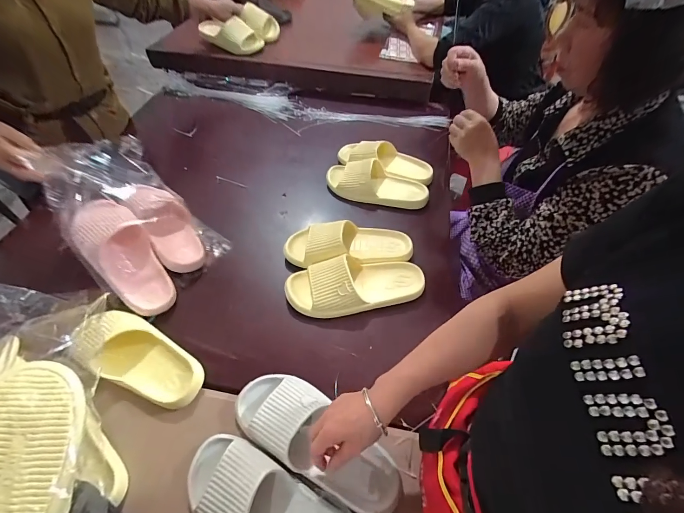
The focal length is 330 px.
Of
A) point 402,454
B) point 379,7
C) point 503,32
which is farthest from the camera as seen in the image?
point 379,7

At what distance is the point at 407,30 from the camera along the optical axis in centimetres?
119.7

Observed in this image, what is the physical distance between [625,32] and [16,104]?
1130 millimetres

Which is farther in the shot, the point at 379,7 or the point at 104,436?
the point at 379,7

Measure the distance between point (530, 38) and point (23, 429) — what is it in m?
1.395

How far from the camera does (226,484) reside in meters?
0.419

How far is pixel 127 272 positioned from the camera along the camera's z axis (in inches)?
23.66

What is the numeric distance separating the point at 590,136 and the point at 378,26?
949 mm

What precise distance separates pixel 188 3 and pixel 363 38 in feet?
2.032

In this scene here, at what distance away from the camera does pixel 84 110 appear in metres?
0.819

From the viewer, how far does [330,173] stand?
2.631ft

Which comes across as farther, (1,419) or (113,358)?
(113,358)

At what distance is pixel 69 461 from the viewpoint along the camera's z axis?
335 millimetres

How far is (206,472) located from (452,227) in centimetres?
86.9

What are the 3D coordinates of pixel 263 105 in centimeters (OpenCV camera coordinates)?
(-24.9, -48.1, 105.2)

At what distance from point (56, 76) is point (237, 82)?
530mm

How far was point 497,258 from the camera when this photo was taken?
0.645 meters

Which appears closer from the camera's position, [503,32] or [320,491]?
[320,491]

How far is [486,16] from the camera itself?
0.919 m

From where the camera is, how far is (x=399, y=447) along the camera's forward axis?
1.611 feet

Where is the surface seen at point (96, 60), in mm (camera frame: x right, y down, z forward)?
(-621, -498, 838)

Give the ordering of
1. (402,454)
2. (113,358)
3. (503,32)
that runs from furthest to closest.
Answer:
(503,32) → (113,358) → (402,454)

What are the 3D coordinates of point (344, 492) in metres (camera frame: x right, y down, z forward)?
(0.003, 0.315, 0.442)
